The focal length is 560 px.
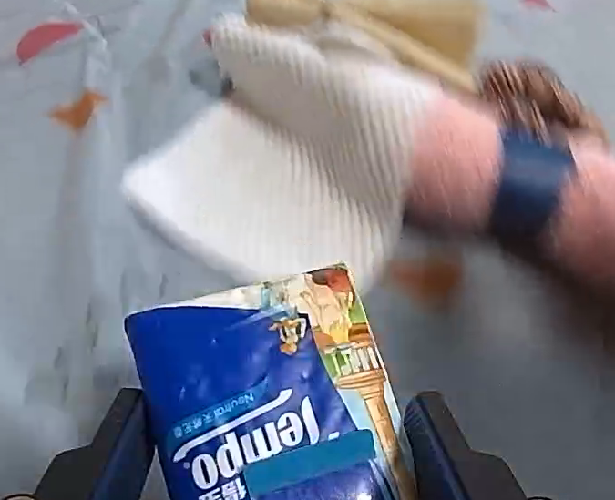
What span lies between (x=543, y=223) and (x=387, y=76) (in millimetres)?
79

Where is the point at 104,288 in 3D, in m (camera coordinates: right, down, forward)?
(-0.069, 0.013, 0.182)

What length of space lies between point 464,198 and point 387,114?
4.0 cm

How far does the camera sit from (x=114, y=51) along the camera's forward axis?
250mm

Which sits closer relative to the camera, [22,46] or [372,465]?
[372,465]

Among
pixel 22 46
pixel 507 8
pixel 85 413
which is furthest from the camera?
pixel 507 8

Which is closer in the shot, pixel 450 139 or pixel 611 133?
pixel 450 139

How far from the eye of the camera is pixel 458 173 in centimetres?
19.0

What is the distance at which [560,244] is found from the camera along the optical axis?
0.19 m

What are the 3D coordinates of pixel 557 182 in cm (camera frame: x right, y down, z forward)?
(9.0, -2.4, 18.7)

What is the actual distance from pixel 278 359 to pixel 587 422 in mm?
125

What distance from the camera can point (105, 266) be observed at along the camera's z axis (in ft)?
0.61

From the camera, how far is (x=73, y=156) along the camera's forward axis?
0.696 feet

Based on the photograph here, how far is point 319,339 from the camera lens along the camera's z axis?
0.382 feet

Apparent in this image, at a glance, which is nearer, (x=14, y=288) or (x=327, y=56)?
(x=14, y=288)

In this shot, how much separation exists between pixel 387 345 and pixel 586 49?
0.25 m

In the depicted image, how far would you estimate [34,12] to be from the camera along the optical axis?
0.27 m

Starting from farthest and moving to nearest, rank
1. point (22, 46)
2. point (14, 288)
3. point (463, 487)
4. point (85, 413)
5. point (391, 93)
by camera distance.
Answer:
point (22, 46), point (391, 93), point (14, 288), point (85, 413), point (463, 487)

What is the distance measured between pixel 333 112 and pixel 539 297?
0.342 ft

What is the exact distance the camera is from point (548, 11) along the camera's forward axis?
0.32m

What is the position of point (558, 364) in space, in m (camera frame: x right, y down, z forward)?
(0.091, 0.041, 0.184)

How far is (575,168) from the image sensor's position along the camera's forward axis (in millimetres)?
189
